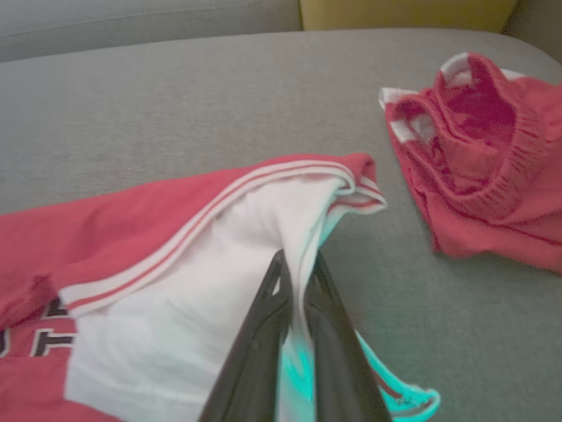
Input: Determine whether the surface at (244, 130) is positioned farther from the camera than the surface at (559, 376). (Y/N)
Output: Y
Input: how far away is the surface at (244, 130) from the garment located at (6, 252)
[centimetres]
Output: 17.9cm
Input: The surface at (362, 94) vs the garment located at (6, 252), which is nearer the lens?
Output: the garment located at (6, 252)
